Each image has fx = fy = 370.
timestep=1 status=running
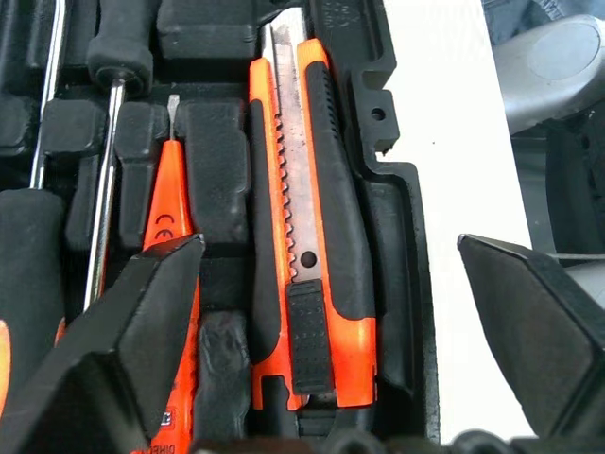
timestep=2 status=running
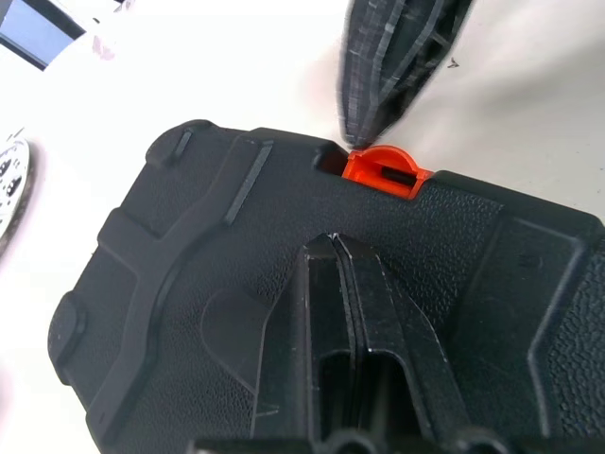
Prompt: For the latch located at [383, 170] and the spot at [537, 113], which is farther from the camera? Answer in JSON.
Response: {"result": "spot at [537, 113]"}

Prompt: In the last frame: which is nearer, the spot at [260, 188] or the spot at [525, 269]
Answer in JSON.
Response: {"result": "spot at [525, 269]"}

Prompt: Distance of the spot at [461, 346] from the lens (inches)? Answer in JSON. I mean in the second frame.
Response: {"result_in": 3.4}

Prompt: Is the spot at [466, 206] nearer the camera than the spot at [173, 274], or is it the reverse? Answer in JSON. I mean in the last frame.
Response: {"result": "spot at [466, 206]"}

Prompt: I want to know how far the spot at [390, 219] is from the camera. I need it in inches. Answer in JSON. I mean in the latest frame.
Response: {"result_in": 4.1}

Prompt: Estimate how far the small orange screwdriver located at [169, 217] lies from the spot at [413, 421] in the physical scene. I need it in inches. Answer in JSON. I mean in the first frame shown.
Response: {"result_in": 3.6}

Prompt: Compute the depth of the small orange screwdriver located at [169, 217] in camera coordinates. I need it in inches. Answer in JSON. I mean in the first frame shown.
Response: {"result_in": 4.5}

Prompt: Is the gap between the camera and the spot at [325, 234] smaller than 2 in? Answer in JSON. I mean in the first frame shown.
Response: {"result": false}

